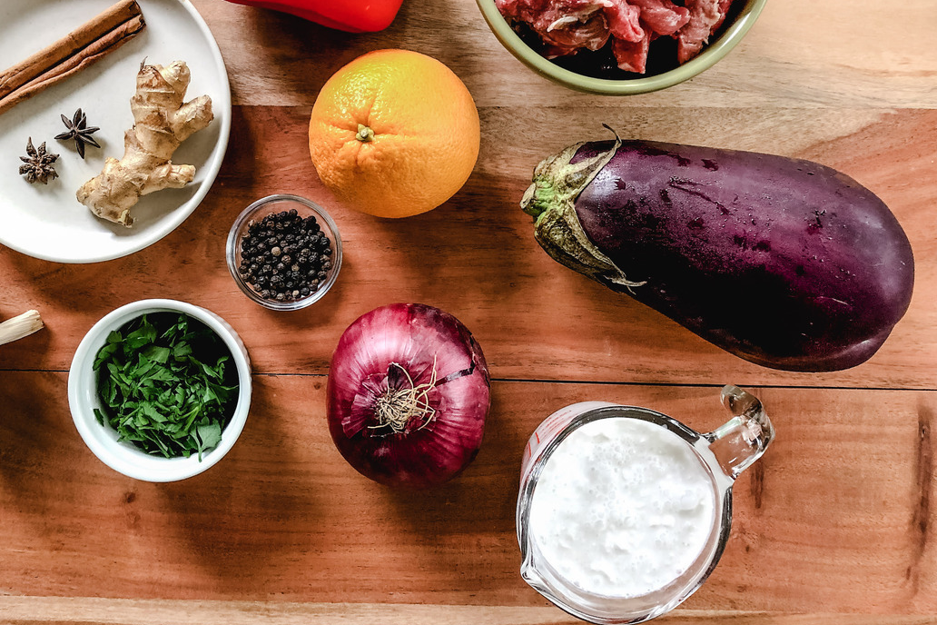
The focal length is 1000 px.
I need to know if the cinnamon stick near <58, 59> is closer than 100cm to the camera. Yes.
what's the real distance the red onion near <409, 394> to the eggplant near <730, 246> 15.1cm.
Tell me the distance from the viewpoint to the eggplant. 42.3cm.
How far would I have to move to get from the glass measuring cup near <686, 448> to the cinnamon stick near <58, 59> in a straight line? 34.9cm.
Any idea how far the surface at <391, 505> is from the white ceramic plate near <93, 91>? 25.4cm.
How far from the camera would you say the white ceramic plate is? 49.4cm.
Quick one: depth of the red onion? 43.5cm.
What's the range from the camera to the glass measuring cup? 44.4cm.
